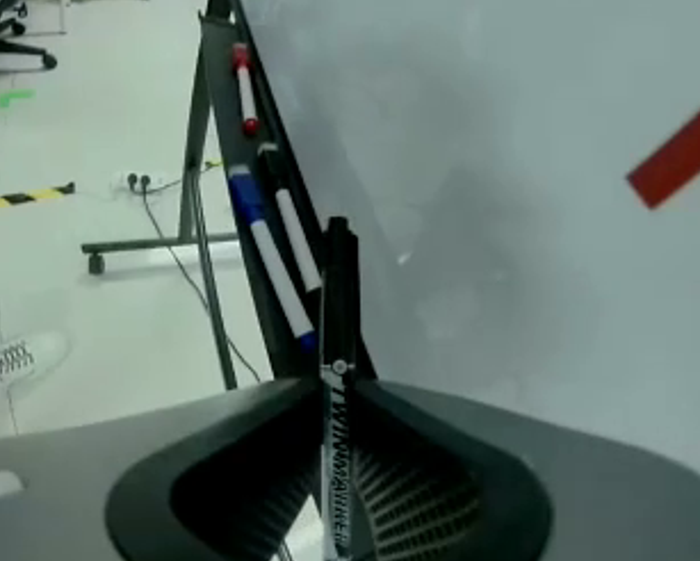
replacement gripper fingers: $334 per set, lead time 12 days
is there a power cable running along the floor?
Yes, a dark cable runs across the floor from a plug.

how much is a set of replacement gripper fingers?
$334 per set

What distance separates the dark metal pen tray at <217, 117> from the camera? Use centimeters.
23

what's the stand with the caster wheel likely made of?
It looks like dark painted metal.

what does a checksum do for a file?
It lets you check whether the file's data has been changed or corrupted.

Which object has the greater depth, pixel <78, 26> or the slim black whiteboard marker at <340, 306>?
pixel <78, 26>

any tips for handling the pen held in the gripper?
Keep a firm but gentle grip on the barrel so it doesn't slip or twist.

